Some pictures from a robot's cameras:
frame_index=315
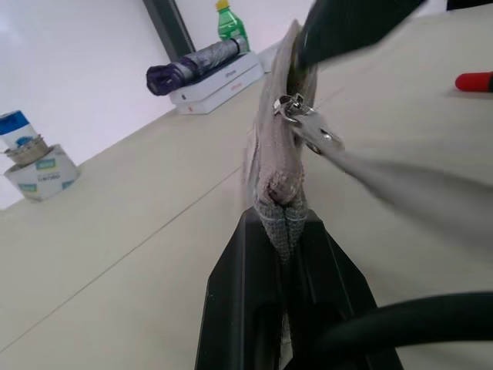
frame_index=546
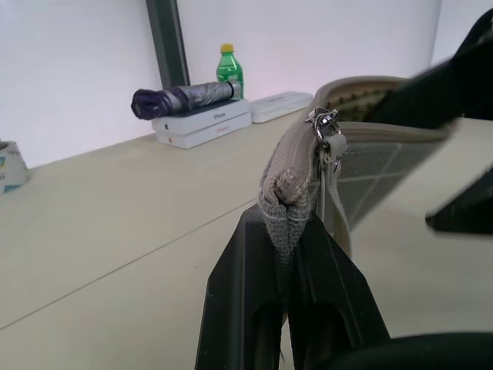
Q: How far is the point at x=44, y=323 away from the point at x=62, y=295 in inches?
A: 1.1 in
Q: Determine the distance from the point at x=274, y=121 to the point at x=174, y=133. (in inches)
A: 9.0 in
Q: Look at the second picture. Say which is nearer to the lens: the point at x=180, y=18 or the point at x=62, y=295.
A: the point at x=62, y=295
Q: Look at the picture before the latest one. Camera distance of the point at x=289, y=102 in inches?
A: 3.8 in
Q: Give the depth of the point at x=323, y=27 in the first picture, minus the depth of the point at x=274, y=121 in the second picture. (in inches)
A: -22.0 in
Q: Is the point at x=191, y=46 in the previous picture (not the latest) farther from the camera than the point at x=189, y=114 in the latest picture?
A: yep
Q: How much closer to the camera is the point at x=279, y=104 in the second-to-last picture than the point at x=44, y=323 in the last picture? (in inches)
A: 4.7 in
